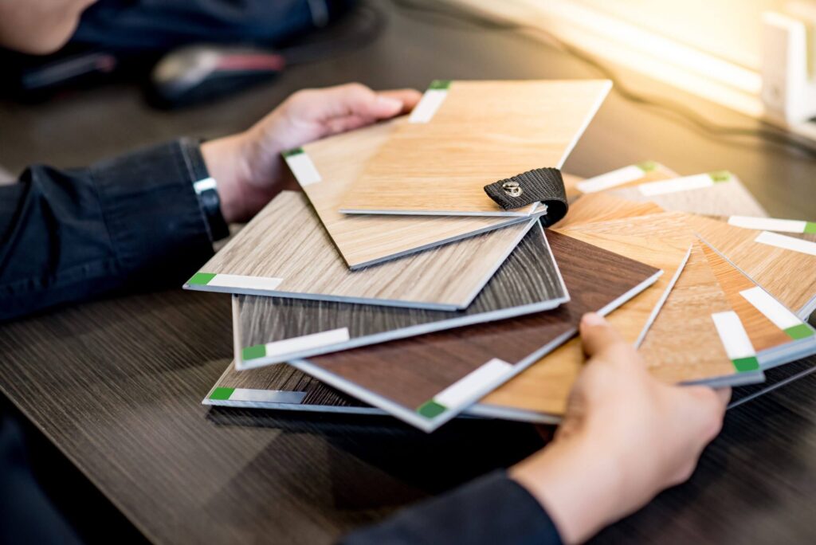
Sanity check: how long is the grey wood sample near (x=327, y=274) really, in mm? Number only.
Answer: 185
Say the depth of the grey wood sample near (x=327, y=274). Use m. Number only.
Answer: 0.742
